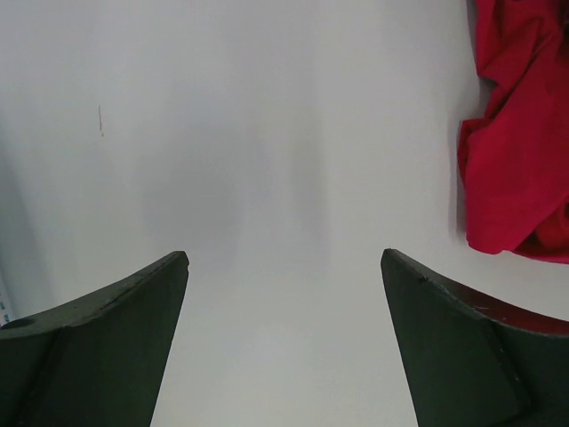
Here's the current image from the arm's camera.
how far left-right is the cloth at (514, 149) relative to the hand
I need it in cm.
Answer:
right by 20.2 centimetres
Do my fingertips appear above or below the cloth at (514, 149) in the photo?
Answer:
below
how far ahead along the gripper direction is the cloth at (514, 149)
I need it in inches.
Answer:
6.1 inches
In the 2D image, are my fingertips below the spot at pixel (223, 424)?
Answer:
no
